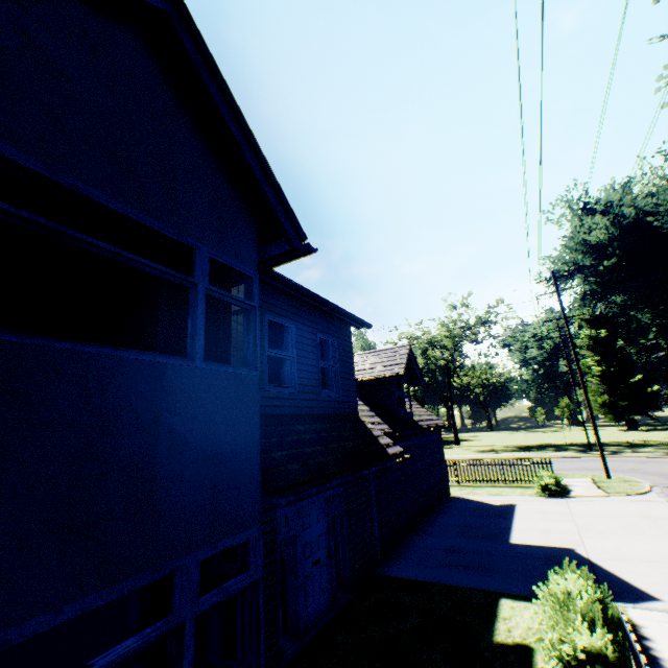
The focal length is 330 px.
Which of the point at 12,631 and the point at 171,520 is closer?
the point at 12,631

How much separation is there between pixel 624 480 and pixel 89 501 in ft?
73.8

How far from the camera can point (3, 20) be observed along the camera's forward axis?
2.87 m

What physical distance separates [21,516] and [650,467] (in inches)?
1131

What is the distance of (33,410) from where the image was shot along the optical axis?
8.29 feet

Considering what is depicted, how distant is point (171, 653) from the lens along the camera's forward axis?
3.44 m

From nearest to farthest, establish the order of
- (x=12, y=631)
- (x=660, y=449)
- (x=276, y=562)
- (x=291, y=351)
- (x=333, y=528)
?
(x=12, y=631)
(x=276, y=562)
(x=291, y=351)
(x=333, y=528)
(x=660, y=449)

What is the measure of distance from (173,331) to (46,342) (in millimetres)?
1591

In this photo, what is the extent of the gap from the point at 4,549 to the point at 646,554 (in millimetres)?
12509

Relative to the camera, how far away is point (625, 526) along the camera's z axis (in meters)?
10.5

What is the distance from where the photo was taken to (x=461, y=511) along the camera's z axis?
13719 mm

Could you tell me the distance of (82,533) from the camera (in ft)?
8.66

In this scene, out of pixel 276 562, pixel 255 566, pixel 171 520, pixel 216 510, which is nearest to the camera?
pixel 171 520

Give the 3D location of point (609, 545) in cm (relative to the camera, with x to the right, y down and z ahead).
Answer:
(759, 583, 922)

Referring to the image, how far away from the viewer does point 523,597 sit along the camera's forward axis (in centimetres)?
698

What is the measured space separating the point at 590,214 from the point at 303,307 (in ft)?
167

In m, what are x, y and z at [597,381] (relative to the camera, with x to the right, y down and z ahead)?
(44.63, 8.04, 56.56)

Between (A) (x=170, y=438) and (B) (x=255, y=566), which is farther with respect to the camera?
(B) (x=255, y=566)

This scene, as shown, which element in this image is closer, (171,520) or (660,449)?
(171,520)

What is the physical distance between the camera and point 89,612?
7.76 m

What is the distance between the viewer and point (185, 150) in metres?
4.39

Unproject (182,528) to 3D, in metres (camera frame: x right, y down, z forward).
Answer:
(-1.52, 1.95, 3.35)

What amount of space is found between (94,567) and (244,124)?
17.0 feet
